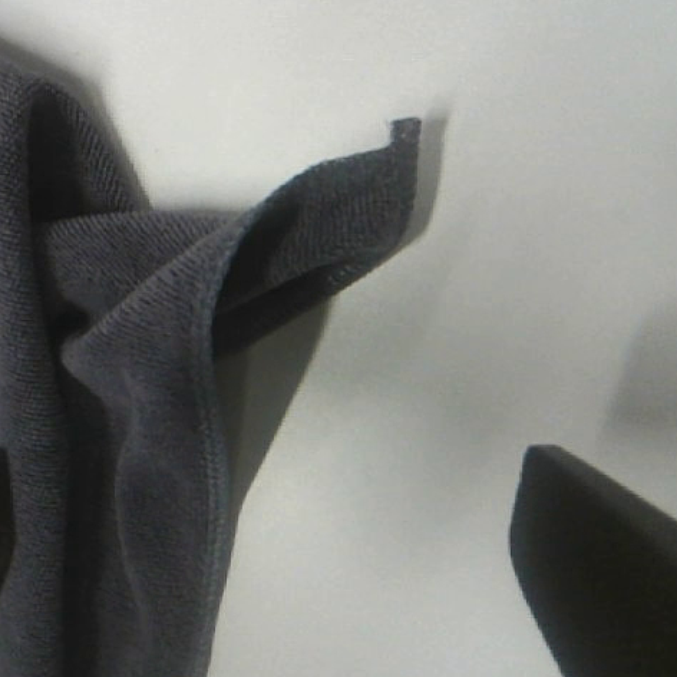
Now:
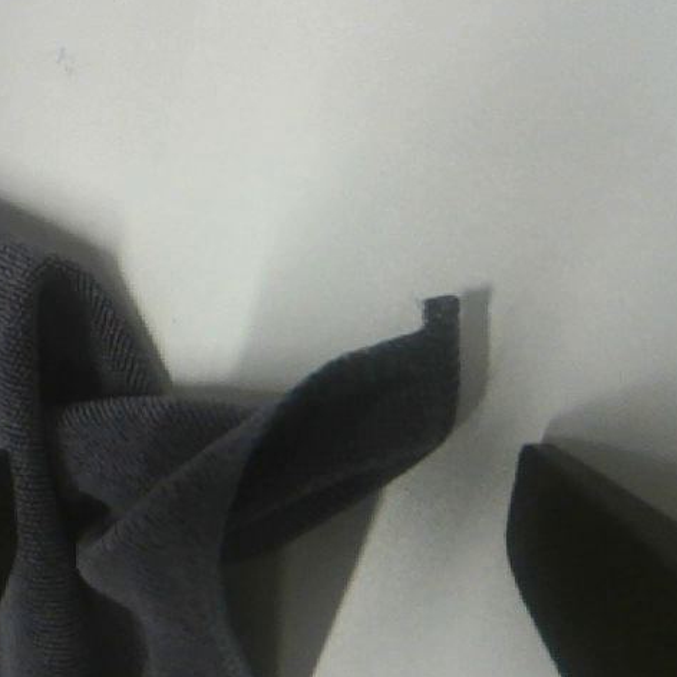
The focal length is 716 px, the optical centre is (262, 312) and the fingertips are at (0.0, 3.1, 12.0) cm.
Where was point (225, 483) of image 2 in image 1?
[219, 265]
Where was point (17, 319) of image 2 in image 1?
[11, 133]
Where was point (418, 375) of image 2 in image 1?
[382, 184]
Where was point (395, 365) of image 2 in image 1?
[364, 174]
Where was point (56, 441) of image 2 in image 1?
[44, 252]
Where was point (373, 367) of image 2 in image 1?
[346, 175]
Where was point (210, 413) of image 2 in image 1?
[194, 223]
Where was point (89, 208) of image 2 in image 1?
[73, 39]
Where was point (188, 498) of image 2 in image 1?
[184, 279]
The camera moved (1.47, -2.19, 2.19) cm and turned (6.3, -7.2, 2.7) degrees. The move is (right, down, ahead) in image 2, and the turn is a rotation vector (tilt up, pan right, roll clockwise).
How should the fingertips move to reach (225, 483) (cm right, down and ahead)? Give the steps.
Same point in image 1: (219, 265)
Lens distortion: small
Corrected for the turn = (219, 265) rotated by (-6.3, 7.2, -2.7) degrees = (309, 344)
Shift in y = 344 - 483 = -139 px
Pixels from centre = 344 - 312 = 32 px
Depth = (focal length * move down - pixels from centre * move ahead) / shift = (716 * (-2.19) - 32 * 2.19) / (-139) = (-1568.04 - 70.08) / (-139) = -1638.12 / (-139) = 11.8 cm
Right of the camera = (x - centre x) * depth / focal length = (225 - 262) * 11.8 / 716 = -0.6 cm
Down from the camera = (y - centre y) * depth / focal length = (483 - 312) * 11.8 / 716 = 2.8 cm
Offset = (right, down, depth) - fingertips = (-0.6, 2.8, 11.8) - (0.0, 3.1, 12.0) = (-0.6, -0.3, -0.2) cm
Would closing now pinch that exact spot? yes
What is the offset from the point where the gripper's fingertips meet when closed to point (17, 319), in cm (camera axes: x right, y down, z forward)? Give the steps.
Same point in image 1: (11, 133)
Lens distortion: small
Corrected for the turn = (11, 133) rotated by (-6.3, 7.2, -2.7) degrees = (106, 229)
Shift in y = 229 - 319 = -90 px
Pixels from centre = 229 - 312 = -83 px
Depth = (focal length * move down - pixels from centre * move ahead) / shift = (716 * (-2.19) - (-83) * 2.19) / (-90) = (-1568.04 - (-181.77)) / (-90) = -1386.27 / (-90) = 15.4 cm
Right of the camera = (x - centre x) * depth / focal length = (17 - 262) * 15.4 / 716 = -5.3 cm
Down from the camera = (y - centre y) * depth / focal length = (319 - 312) * 15.4 / 716 = 0.2 cm
Offset = (right, down, depth) - fingertips = (-5.3, 0.2, 15.4) - (0.0, 3.1, 12.0) = (-5.3, -2.9, 3.4) cm
Would closing now pinch that exact spot? no
